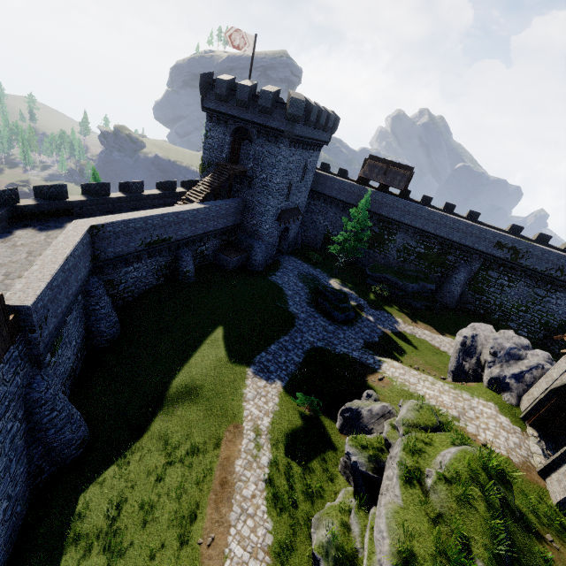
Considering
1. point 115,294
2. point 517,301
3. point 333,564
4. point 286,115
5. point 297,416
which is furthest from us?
point 517,301

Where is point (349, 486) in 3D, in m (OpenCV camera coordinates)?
(3.24, 9.89, 13.73)

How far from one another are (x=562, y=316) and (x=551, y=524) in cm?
3147

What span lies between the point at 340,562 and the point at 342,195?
3689cm

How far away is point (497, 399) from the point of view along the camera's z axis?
1681cm

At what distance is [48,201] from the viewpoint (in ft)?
60.2

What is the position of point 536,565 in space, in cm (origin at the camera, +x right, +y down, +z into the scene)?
(812, 906, 907)

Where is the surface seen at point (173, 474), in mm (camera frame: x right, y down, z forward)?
(-5379, 9430, 13938)

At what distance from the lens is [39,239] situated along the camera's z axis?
1628 cm

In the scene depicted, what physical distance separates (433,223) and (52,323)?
37903 mm

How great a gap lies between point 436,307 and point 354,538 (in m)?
29.1

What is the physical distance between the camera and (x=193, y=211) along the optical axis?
79.8 feet

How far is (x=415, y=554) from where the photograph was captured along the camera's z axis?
8719mm

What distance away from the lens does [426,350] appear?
86.8ft

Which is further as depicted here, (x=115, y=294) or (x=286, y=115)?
(x=286, y=115)

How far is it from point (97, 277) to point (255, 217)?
1654 cm

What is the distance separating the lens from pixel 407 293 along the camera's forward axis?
34188mm

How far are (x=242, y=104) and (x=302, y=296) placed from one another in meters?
19.2

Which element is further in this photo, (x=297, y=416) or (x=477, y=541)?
(x=297, y=416)

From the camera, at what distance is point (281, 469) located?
14.1 m

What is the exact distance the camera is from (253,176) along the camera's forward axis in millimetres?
29188

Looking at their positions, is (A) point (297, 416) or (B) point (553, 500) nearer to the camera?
(B) point (553, 500)

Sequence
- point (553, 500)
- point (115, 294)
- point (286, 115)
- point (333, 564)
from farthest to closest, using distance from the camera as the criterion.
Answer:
point (286, 115)
point (115, 294)
point (553, 500)
point (333, 564)
